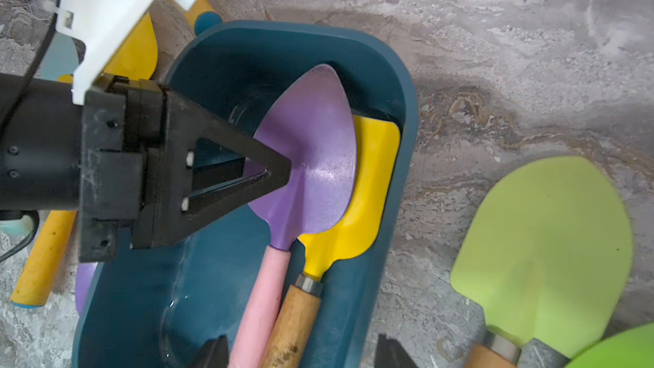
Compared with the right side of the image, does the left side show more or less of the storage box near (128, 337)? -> more
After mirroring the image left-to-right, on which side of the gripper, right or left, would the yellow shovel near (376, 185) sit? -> left
